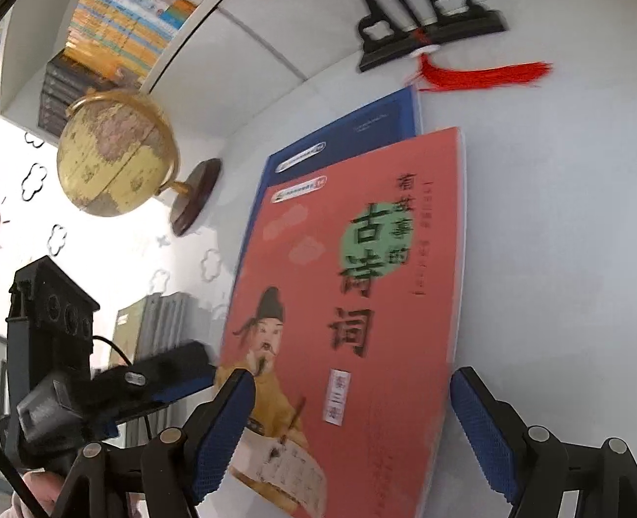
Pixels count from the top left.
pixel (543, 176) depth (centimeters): 11.0
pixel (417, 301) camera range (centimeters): 12.5
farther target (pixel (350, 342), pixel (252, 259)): pixel (252, 259)
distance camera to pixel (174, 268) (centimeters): 39.2
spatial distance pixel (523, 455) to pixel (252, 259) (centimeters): 21.3
